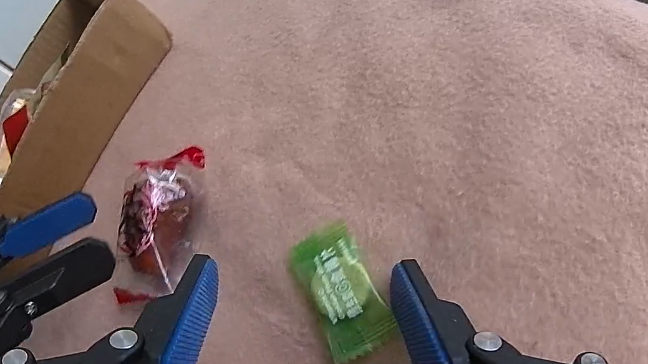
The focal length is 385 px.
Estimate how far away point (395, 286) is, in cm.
10.8
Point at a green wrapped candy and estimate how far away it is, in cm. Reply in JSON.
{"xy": [344, 294], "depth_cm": 12.2}
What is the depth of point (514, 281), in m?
0.099
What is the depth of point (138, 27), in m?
0.223
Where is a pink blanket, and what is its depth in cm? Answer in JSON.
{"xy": [514, 147], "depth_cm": 11.6}
